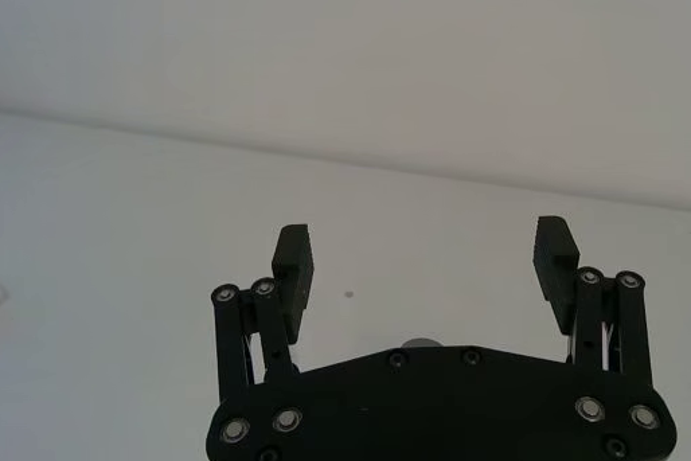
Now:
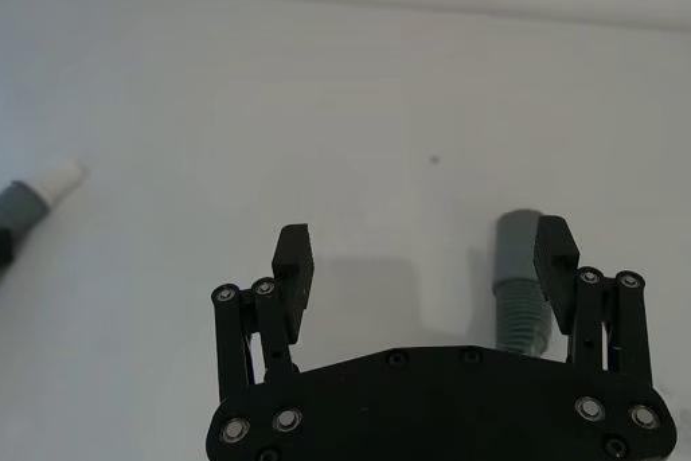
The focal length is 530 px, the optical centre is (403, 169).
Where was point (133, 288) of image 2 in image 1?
[27, 405]
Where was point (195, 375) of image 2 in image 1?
out of view
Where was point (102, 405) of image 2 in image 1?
out of view
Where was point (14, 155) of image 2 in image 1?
out of view
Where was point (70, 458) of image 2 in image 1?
out of view
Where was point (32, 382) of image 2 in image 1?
out of view
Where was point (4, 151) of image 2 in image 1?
out of view
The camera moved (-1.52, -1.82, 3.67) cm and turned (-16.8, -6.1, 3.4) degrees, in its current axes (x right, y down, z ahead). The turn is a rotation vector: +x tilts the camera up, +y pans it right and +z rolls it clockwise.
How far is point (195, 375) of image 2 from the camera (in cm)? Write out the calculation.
Same point in image 1: out of view, so can't triangulate
Depth ≈ 26.4 cm
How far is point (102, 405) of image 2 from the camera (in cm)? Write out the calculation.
Same point in image 1: out of view, so can't triangulate
Depth ≈ 25.9 cm
